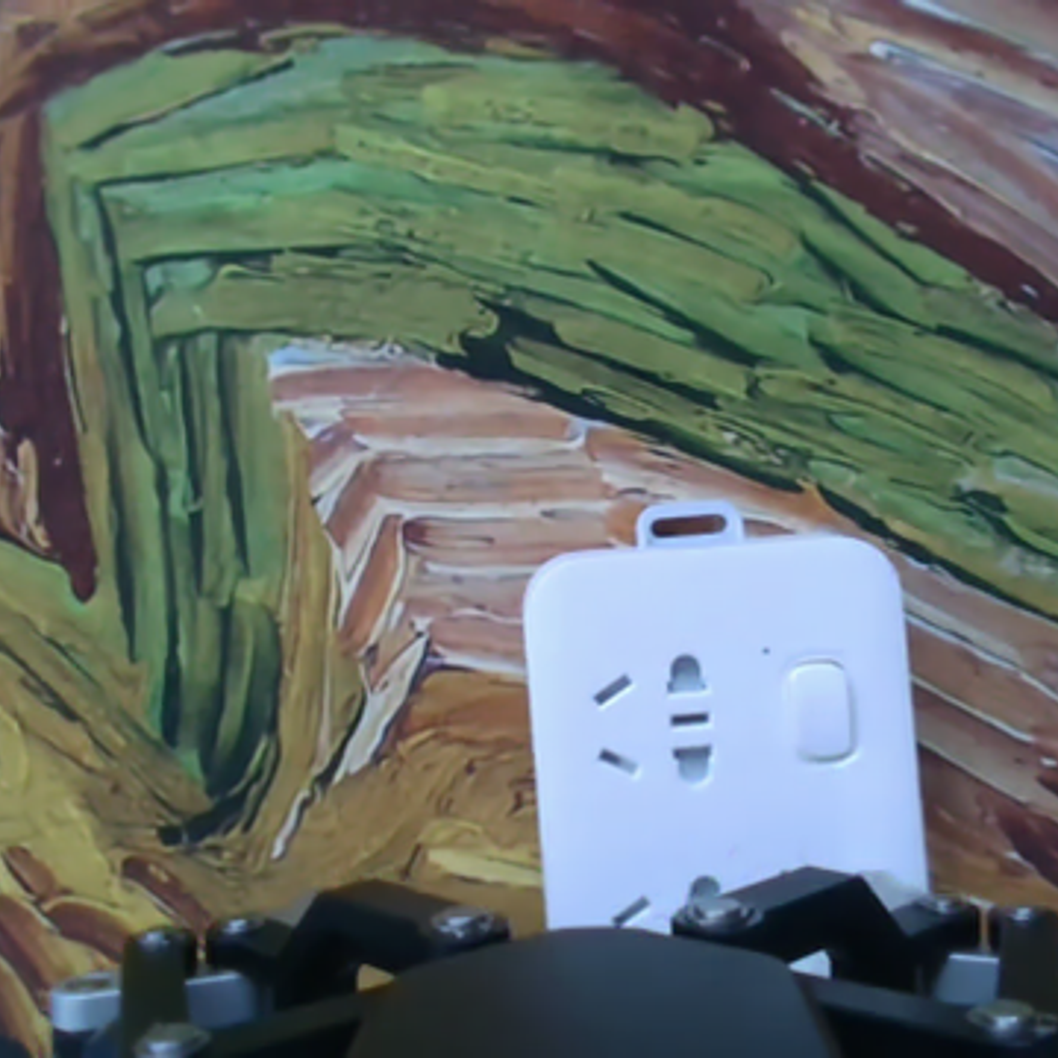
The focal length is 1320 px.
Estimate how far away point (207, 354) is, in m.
0.271
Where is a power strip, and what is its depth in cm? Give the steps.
Location: (727, 750)
Opposite edges: (533, 729), (910, 694)
Size in pixels = sqrt((910 - 533)^2 + (729 - 694)^2) = 379 px
Physical size ≈ 7.2 cm
Depth = focal length * physical size / size in pixels = 1320 * 7.2 / 379 = 25.1 cm
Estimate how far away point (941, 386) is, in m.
0.281
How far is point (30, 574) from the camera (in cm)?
26.9
